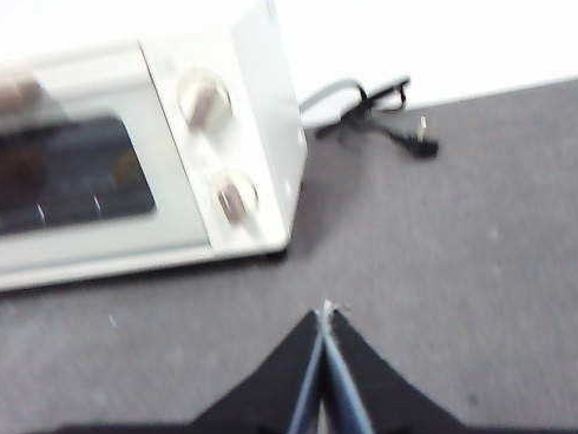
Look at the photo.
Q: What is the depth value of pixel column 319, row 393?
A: Estimated at 0.116 m.
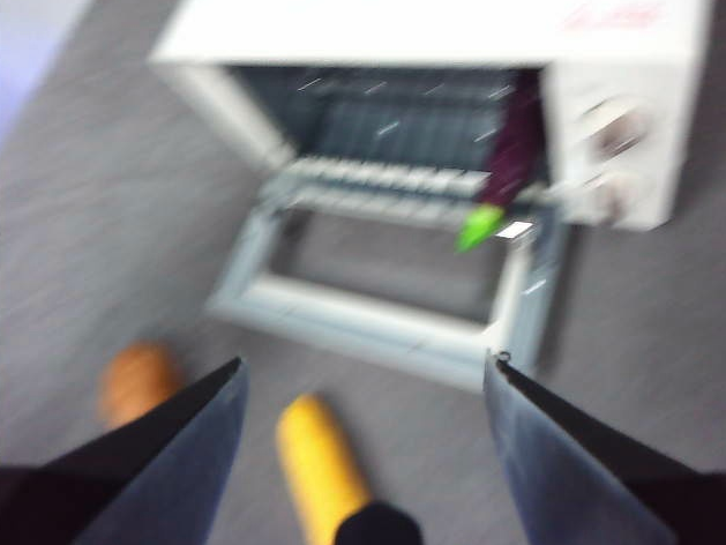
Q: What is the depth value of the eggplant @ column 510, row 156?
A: Estimated at 0.364 m.
